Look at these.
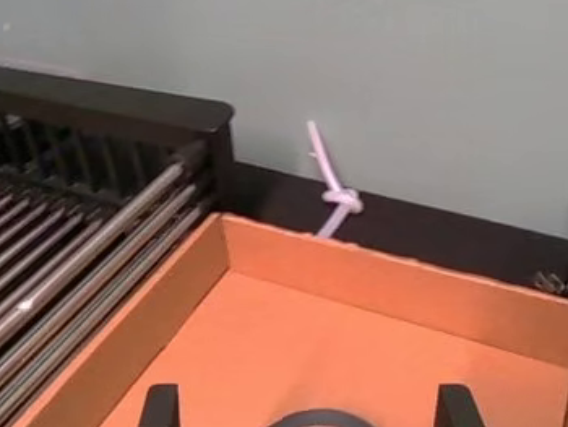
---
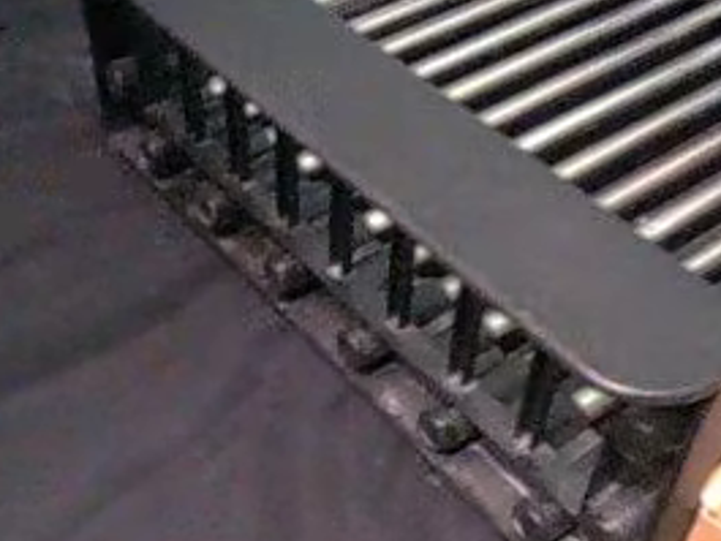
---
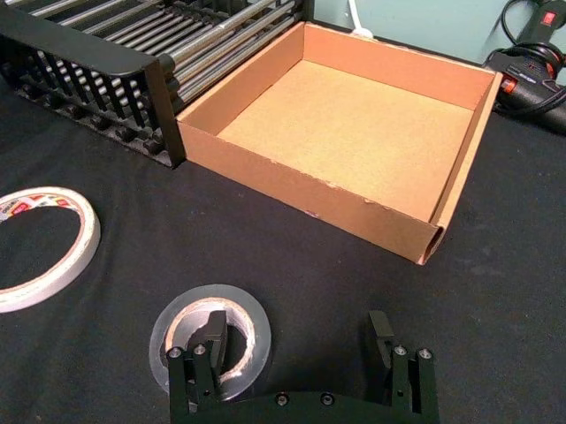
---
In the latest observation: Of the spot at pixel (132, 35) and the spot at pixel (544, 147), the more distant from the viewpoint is the spot at pixel (132, 35).
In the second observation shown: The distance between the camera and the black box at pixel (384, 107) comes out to 20.6 cm.
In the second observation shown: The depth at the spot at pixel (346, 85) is 21.1 cm.
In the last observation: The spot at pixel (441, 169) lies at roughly 27.9 cm from the camera.
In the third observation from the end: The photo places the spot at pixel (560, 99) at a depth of 34.1 cm.
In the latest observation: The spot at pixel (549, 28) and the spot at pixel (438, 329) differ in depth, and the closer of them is the spot at pixel (438, 329).
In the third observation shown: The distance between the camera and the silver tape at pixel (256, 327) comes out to 18.4 cm.
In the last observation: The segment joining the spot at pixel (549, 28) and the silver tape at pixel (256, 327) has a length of 37.3 cm.
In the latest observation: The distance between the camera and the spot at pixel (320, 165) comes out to 28.0 cm.
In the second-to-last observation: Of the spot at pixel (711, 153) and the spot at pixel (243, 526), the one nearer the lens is the spot at pixel (243, 526).
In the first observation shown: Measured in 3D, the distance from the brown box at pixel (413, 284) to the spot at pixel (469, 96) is 12.0 cm.
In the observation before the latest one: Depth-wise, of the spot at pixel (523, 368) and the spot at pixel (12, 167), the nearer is the spot at pixel (523, 368).
